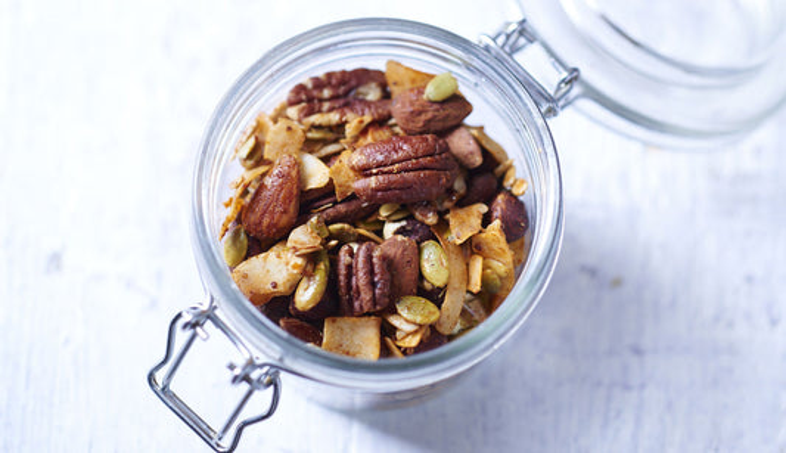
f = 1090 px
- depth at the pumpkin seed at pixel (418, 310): 290 mm
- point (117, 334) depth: 363 mm
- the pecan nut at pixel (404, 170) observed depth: 294 mm
